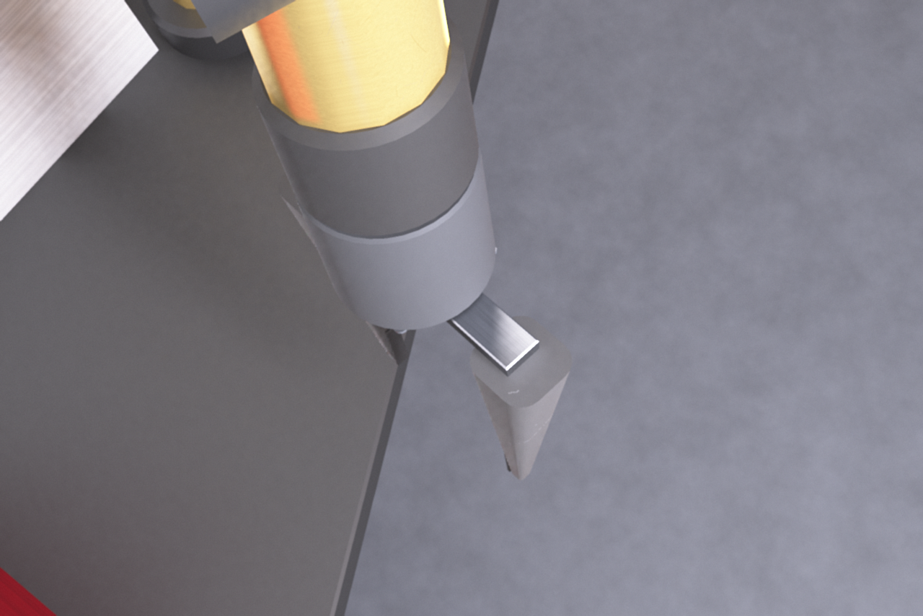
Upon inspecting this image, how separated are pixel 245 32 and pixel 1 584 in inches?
17.26

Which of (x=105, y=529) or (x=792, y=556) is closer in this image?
(x=105, y=529)

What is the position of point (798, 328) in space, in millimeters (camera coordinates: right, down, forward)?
(402, 25, 1239)

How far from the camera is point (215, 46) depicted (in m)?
0.665

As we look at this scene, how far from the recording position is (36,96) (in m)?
0.626

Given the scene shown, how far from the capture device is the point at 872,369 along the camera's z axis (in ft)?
3.987

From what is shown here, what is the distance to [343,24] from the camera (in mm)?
230

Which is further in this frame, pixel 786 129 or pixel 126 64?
pixel 786 129

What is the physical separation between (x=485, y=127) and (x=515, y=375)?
1.054m

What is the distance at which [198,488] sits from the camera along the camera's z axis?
599 millimetres

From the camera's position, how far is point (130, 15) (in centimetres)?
65.0

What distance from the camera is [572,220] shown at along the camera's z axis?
1309mm

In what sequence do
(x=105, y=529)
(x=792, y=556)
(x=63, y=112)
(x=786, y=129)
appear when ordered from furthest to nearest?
(x=786, y=129) → (x=792, y=556) → (x=63, y=112) → (x=105, y=529)

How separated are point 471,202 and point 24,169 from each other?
0.449 metres

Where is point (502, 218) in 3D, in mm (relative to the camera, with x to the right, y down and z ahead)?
(53, -114, 1320)

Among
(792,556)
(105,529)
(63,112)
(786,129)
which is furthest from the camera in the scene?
(786,129)

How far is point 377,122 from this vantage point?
0.260 m

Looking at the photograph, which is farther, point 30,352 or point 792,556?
point 792,556

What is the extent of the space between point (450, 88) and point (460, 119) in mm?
13

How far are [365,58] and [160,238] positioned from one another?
1.450 feet

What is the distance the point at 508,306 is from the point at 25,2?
786 mm

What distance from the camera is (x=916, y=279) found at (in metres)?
1.242

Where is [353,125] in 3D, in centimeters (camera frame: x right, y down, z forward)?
(-2.7, -4.6, 26.0)
